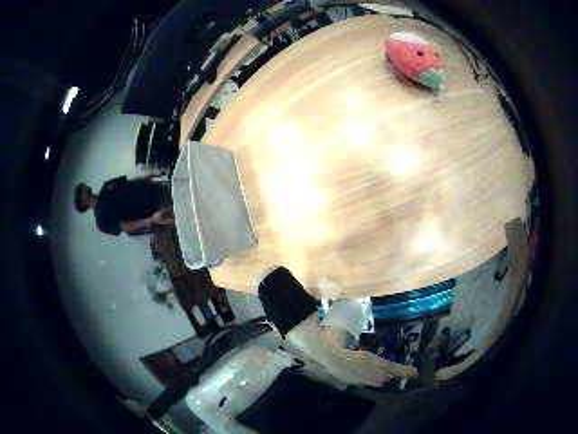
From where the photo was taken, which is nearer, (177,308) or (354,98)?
(354,98)

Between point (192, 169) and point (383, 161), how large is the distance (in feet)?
1.358

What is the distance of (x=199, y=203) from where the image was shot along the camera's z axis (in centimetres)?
28.3

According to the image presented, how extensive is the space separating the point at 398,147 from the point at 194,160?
1.478 feet

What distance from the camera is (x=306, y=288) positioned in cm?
30.6

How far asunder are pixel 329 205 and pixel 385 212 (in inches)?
4.13

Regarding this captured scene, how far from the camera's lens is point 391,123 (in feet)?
0.576

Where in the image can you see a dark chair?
(154, 143)

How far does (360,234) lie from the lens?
0.758 feet

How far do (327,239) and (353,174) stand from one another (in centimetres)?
13.6

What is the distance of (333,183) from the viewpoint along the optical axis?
25.3cm

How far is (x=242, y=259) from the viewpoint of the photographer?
44.1 cm

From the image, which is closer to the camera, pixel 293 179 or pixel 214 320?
pixel 293 179

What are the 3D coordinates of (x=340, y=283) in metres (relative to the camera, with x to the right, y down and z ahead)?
(0.113, 0.147, 0.257)

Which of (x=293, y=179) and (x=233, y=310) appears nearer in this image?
(x=293, y=179)

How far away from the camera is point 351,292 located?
0.799 feet

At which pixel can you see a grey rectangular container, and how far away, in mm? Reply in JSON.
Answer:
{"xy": [214, 203], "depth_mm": 314}

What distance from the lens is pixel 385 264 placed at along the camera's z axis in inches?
8.06

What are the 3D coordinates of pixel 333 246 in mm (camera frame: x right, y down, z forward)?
(94, 67, 263)
